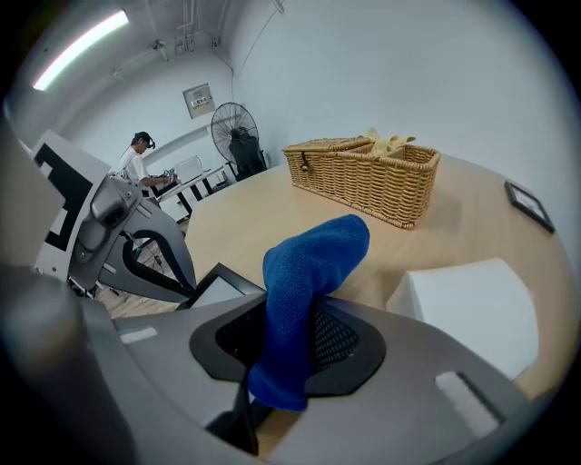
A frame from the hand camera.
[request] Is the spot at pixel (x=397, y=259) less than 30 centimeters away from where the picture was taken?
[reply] Yep.
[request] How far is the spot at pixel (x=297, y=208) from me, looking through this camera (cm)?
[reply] Around 26.3 centimeters.
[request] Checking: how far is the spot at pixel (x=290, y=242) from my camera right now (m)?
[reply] Around 0.097 meters.
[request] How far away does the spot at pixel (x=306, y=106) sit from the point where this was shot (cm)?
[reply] Around 92.3 centimeters.
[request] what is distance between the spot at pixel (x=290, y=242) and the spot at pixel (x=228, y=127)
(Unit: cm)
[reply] Around 222.8 centimeters.
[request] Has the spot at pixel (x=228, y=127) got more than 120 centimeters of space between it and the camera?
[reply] Yep.
